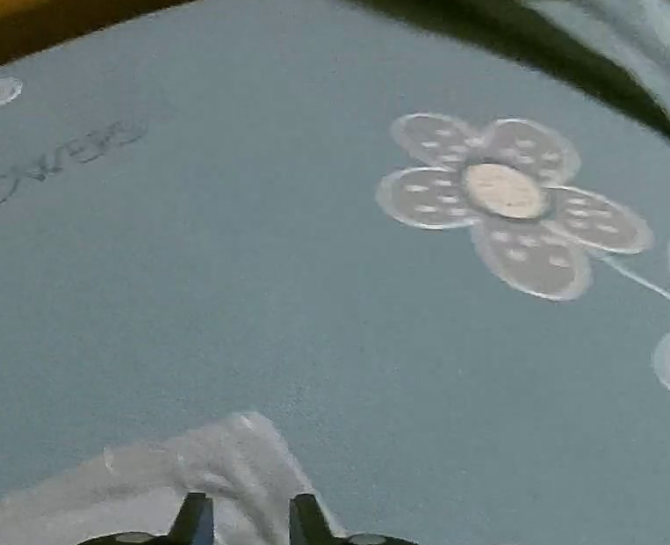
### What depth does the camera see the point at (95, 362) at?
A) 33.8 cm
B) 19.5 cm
B

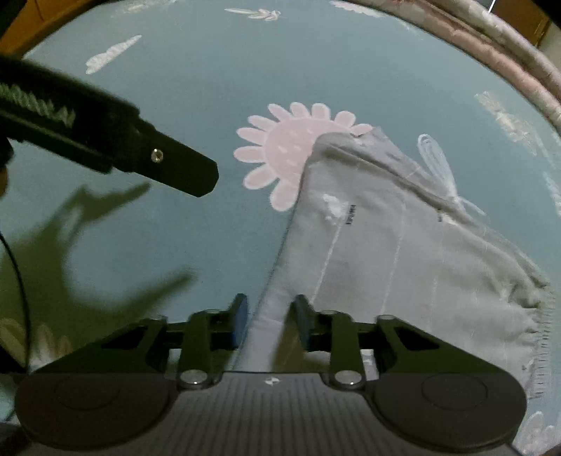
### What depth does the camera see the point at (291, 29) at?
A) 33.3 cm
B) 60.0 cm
A

